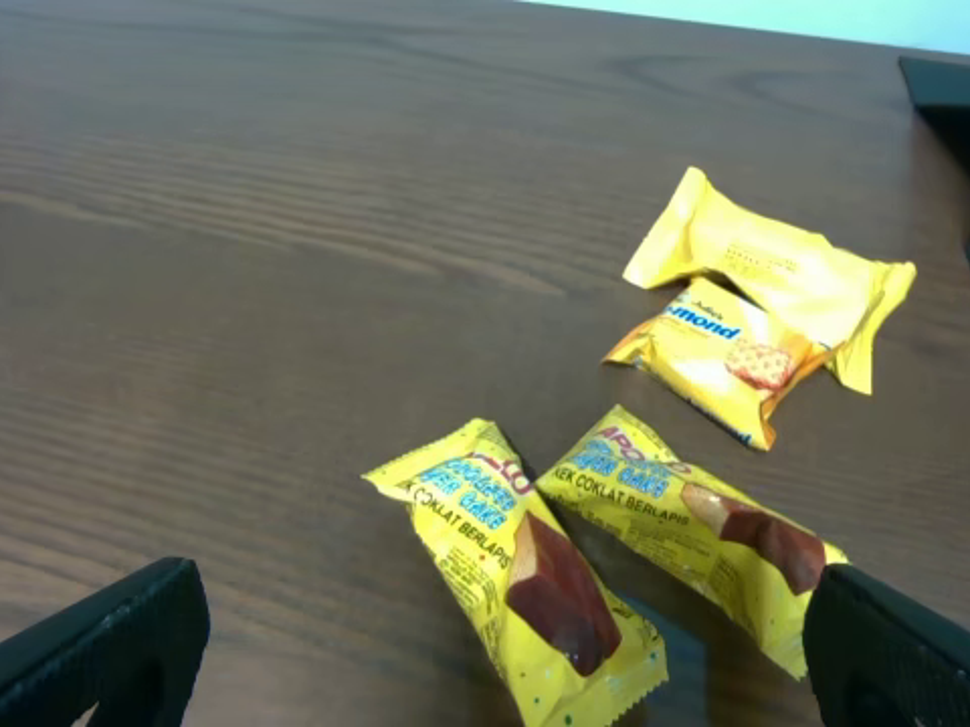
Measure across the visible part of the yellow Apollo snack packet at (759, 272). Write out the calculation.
Real span ≈ 11.0 cm
Opposite edges: (653, 226), (880, 325)
Span in pixels = √((880 − 653)² + (325 − 226)²) = 248 px
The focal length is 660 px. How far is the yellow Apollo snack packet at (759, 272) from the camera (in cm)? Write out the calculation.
Distance = focal length × real span ÷ span in pixels = 660 × 11.0 ÷ 248 = 29.3 cm
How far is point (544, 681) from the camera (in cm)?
17.2
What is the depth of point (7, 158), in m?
0.38
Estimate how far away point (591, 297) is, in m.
0.32
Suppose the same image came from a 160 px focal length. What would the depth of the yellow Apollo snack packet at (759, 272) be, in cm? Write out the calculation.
Distance = focal length × real span ÷ span in pixels = 160 × 11.0 ÷ 248 = 7.1 cm
